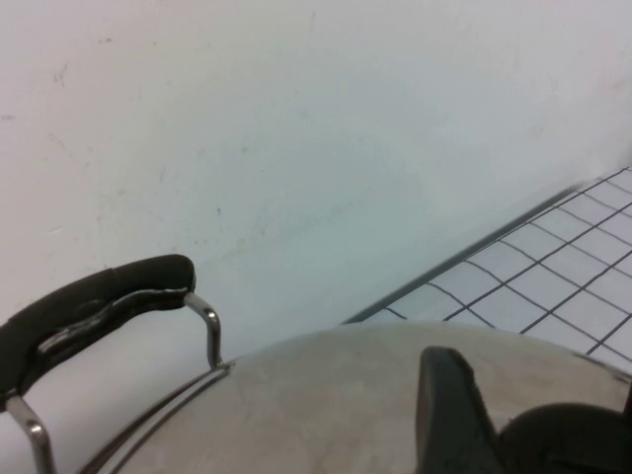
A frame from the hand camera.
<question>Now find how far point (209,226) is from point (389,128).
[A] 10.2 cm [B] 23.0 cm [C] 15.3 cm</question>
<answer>[C]</answer>
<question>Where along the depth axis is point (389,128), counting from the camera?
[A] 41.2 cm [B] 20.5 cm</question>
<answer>[A]</answer>
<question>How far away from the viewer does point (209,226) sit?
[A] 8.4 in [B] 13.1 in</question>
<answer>[B]</answer>
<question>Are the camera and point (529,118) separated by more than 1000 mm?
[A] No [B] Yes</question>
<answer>[A]</answer>
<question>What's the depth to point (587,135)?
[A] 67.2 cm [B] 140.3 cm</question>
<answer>[A]</answer>
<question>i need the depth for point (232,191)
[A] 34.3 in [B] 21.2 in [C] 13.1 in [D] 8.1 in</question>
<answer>[C]</answer>
